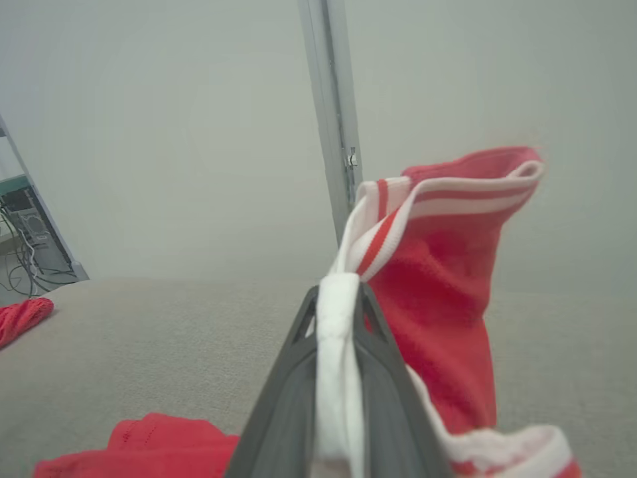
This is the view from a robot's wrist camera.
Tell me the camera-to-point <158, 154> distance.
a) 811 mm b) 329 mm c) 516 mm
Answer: a) 811 mm
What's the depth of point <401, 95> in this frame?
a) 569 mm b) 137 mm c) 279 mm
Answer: a) 569 mm
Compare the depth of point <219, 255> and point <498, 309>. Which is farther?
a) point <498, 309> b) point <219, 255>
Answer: b) point <219, 255>
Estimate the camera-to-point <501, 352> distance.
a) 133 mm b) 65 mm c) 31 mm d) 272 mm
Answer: d) 272 mm
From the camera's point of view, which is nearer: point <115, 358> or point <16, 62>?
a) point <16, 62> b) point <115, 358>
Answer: b) point <115, 358>
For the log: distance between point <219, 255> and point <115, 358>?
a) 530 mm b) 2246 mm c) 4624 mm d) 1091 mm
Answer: a) 530 mm
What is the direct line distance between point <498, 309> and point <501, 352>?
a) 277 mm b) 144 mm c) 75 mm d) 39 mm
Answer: c) 75 mm
